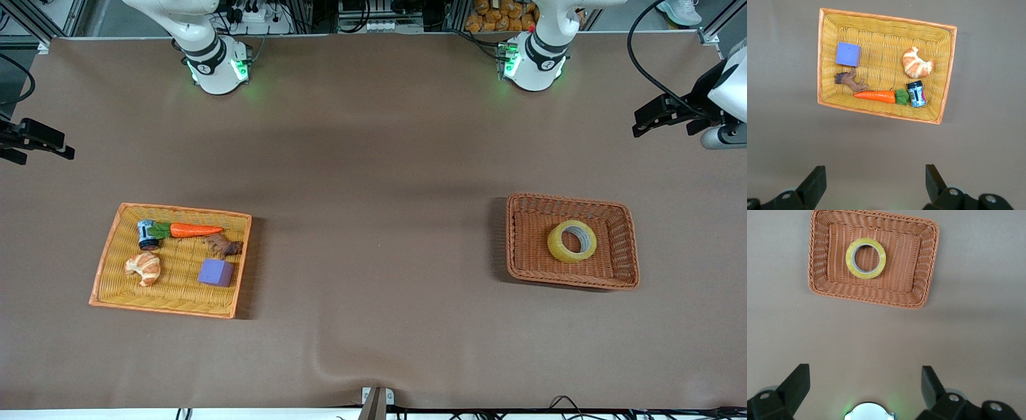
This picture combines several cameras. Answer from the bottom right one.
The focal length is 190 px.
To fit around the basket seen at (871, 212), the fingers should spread twenty-five centimetres.
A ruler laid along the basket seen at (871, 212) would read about thirty-five centimetres.
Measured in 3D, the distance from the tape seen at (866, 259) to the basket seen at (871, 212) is thirteen centimetres.
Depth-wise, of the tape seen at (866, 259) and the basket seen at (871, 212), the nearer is the basket.
